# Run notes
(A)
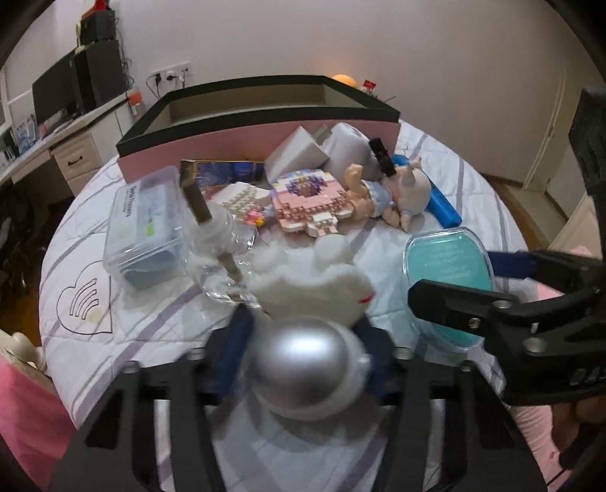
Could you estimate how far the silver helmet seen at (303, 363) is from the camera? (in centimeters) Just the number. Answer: 7.5
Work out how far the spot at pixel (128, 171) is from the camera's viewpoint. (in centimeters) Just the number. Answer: 16.7
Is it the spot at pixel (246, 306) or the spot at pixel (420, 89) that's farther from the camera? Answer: spot at pixel (420, 89)
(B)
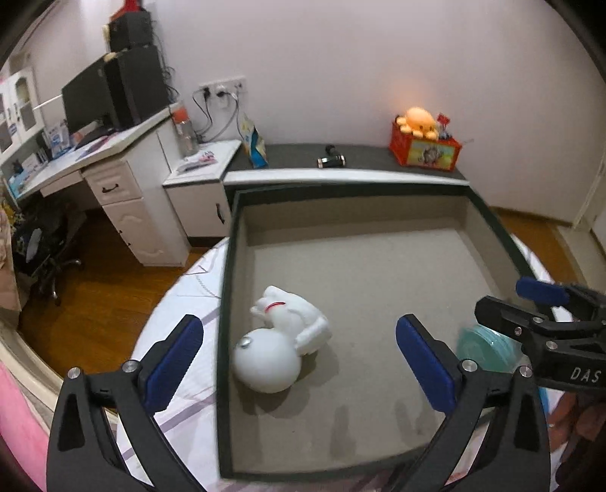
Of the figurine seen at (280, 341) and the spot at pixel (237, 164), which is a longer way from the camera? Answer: spot at pixel (237, 164)
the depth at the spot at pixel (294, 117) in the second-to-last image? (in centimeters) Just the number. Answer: 18.1
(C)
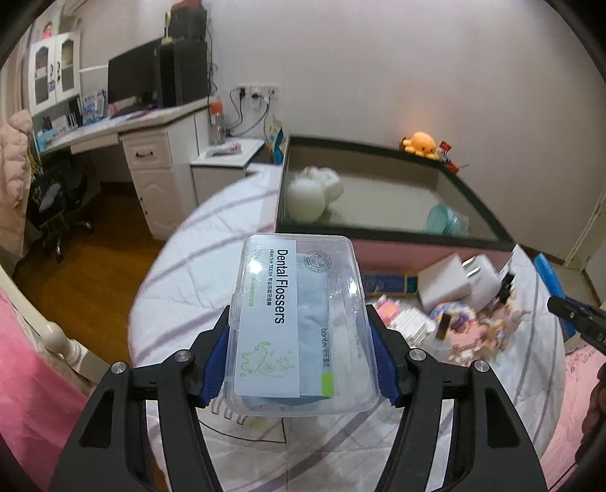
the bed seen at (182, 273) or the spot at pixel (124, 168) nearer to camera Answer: bed seen at (182, 273)
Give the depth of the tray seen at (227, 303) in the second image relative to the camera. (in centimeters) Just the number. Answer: 15.1
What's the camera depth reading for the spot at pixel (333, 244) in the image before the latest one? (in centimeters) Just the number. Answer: 24.2
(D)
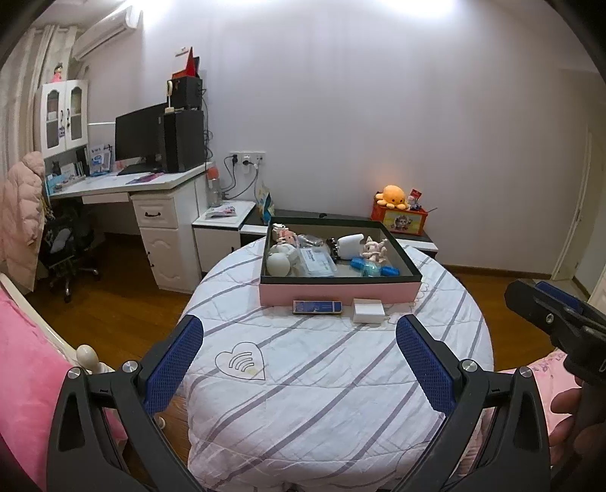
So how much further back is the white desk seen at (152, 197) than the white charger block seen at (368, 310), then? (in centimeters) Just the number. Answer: 68.6
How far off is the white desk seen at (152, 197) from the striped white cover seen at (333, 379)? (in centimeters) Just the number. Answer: 119.9
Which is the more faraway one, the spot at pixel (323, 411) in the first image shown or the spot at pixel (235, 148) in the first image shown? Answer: spot at pixel (235, 148) in the first image shown
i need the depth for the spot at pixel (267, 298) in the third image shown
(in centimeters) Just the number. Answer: 9.6
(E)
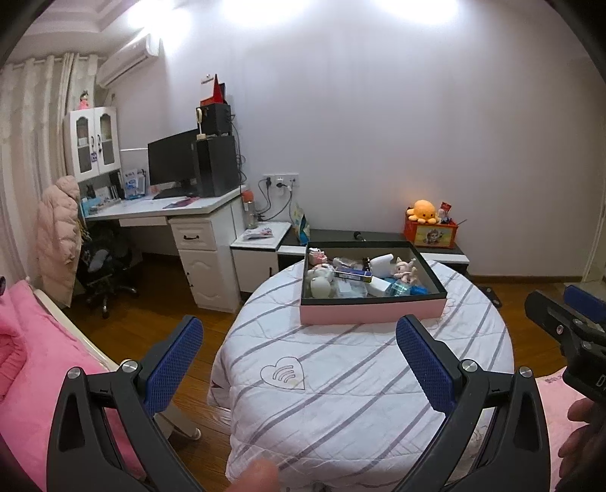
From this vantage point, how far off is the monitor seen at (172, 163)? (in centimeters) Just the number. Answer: 146.1
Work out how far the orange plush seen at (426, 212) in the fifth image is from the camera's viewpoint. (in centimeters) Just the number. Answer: 122.2
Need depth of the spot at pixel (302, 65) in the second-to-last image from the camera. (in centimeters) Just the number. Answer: 110.4
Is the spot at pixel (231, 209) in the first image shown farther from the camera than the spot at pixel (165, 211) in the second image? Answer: No
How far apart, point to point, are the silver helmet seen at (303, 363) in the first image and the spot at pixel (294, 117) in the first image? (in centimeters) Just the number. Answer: 18.9
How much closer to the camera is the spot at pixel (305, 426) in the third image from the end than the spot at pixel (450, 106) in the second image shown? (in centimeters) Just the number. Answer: 75.9
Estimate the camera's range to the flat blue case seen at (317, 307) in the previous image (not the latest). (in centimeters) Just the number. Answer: 36.1
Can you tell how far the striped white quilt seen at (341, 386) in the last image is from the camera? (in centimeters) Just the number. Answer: 28.6
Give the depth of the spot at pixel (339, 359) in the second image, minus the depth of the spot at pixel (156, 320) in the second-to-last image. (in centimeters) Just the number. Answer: -98.0
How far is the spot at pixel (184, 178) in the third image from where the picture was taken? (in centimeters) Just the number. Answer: 102.1
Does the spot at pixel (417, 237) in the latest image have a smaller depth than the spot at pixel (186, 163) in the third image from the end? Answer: No
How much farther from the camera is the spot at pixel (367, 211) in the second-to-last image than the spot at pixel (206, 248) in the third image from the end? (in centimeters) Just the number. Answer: 131.7
